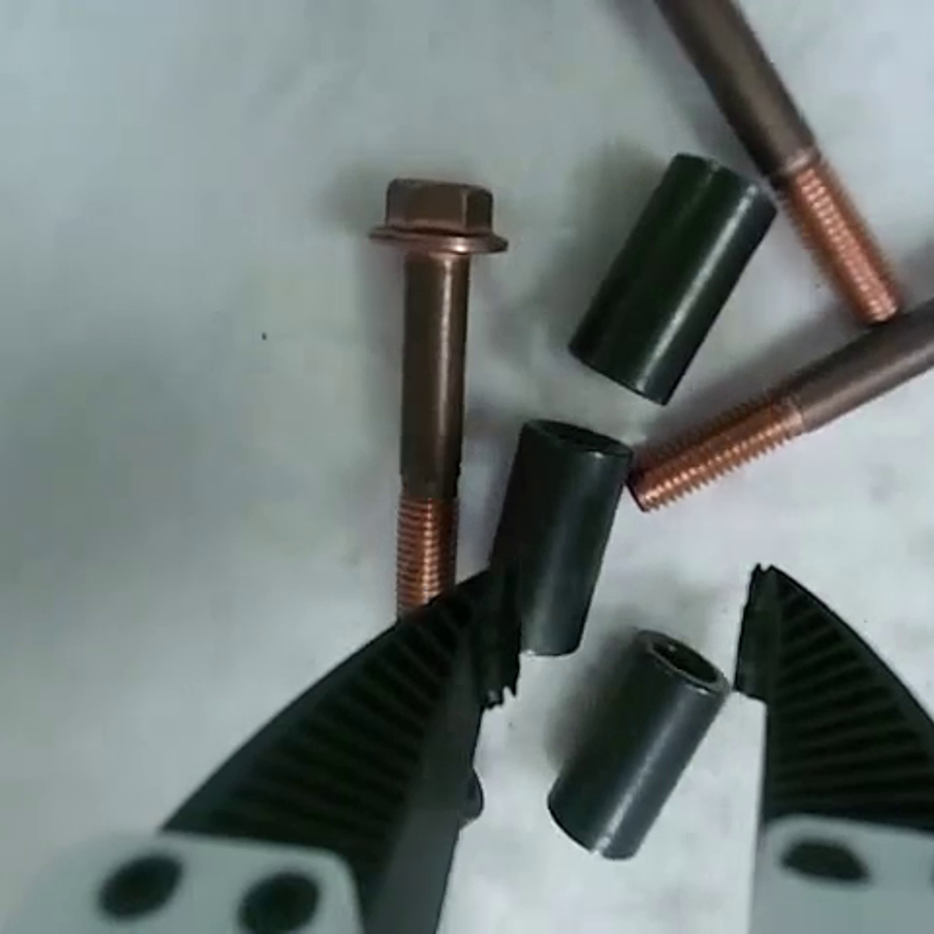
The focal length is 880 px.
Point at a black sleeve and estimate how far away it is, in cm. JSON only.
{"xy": [641, 744], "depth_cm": 13.4}
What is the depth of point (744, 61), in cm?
12.0
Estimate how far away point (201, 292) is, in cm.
13.1
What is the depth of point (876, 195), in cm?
13.4
